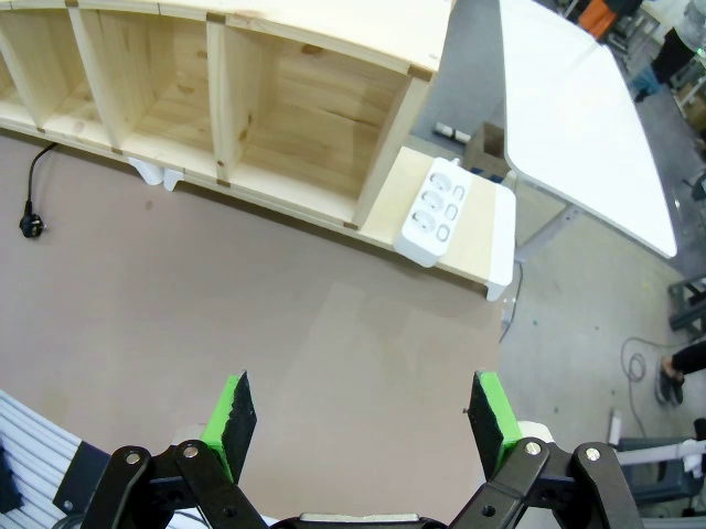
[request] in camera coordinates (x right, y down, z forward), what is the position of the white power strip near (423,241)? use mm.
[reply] (94, -44, 530)
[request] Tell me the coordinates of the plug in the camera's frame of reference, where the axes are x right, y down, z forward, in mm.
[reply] (-494, -74, 474)
